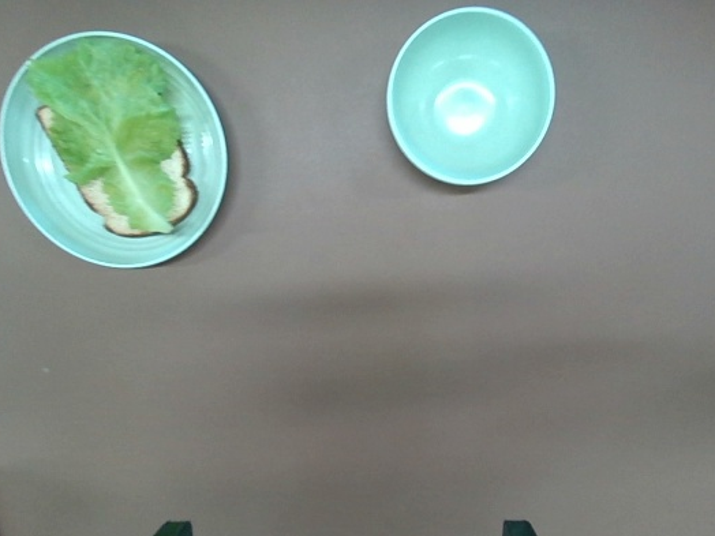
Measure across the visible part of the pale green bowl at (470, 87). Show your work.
Real size ≈ 13.6 cm
Edge pixels: (386, 96), (554, 96)
Apparent size = 554 − 386 = 168 px
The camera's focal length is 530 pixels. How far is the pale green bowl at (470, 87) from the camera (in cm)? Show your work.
Depth = focal length × real size / apparent size = 530 × 13.6 / 168 = 42.9 cm
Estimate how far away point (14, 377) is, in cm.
54.1
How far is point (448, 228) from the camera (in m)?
0.503
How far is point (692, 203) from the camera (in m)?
0.495
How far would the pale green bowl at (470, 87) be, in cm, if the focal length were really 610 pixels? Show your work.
Depth = focal length × real size / apparent size = 610 × 13.6 / 168 = 49.4 cm
